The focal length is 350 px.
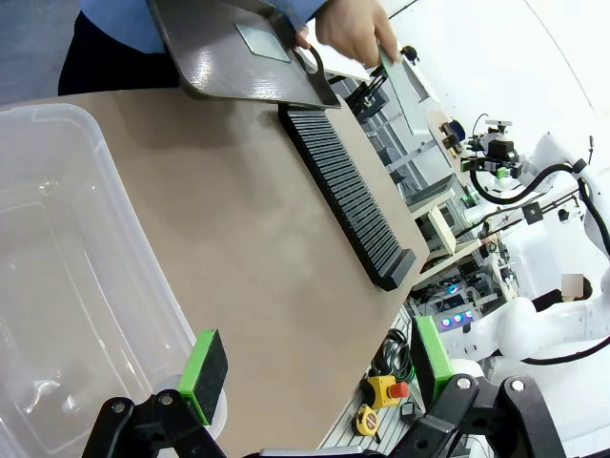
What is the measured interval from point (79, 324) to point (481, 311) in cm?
300.3

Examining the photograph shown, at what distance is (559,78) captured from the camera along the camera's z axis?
2.933 meters

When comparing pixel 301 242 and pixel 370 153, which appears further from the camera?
pixel 370 153

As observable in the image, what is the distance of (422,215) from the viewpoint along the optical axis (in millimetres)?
2181

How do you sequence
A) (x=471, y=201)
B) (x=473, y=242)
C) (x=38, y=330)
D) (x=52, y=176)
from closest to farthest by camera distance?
1. (x=38, y=330)
2. (x=52, y=176)
3. (x=473, y=242)
4. (x=471, y=201)

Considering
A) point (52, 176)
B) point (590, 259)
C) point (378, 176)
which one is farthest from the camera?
point (590, 259)

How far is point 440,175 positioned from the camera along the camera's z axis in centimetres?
367.0

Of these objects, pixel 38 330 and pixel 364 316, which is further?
pixel 364 316

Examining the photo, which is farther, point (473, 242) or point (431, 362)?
point (473, 242)

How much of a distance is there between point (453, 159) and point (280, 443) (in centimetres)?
238.2

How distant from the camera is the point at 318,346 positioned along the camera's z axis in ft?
1.736

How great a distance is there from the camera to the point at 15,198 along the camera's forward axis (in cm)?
27.2

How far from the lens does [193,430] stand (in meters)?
0.089

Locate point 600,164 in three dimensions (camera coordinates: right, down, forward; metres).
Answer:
(3.562, -0.836, 2.993)

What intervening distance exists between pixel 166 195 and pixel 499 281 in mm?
2543

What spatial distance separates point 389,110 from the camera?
3.797 m

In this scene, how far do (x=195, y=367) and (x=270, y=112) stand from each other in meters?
0.674

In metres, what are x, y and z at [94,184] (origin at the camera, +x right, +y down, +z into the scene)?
(-0.203, -0.048, 0.290)

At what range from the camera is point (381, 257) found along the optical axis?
0.763 m

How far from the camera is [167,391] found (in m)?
0.107

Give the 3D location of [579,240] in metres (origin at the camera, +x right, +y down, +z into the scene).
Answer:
(3.536, 0.086, 3.445)

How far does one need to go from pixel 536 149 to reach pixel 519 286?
1965mm

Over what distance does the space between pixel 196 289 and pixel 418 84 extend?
12.020ft
